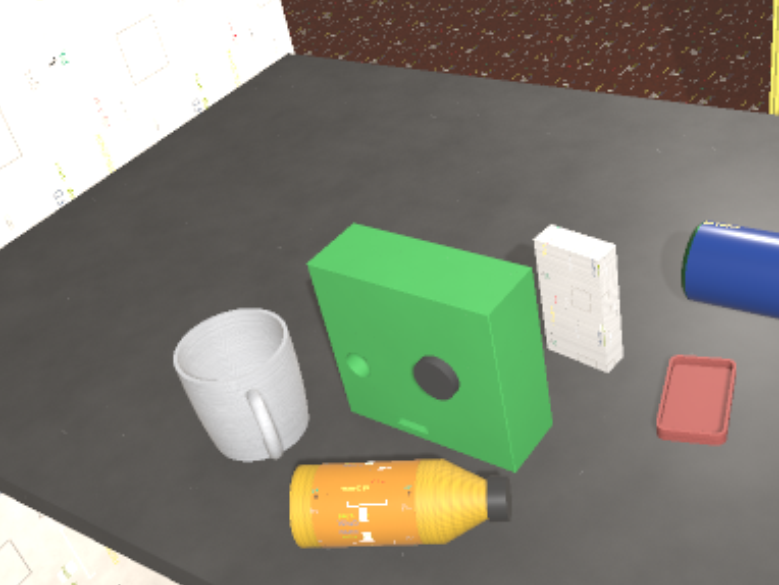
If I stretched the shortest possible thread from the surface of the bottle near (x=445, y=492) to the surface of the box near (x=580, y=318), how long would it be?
15 cm

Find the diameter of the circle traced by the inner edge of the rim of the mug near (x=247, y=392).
8 cm

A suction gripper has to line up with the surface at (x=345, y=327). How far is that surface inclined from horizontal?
90°

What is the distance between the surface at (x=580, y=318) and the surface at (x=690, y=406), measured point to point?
10 cm

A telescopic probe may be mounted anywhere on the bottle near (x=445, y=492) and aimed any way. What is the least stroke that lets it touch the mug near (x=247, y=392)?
3 cm

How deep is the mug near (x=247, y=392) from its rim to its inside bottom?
8 cm

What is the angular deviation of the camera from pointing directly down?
55°

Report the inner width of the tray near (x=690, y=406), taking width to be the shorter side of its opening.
4 cm

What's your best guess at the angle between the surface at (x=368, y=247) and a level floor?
0°

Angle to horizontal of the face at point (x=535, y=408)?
90°

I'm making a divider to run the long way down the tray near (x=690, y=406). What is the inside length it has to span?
8 cm

